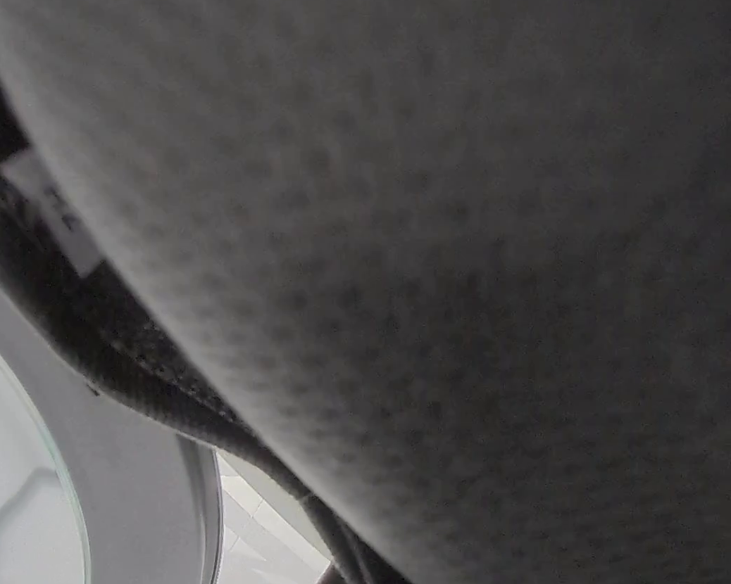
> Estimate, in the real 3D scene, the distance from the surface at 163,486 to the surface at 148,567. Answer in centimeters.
5.7 cm
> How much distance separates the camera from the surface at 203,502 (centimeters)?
18.0 cm
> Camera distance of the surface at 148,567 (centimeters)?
15.7 cm
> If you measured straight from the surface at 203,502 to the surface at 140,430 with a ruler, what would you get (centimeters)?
5.9 cm
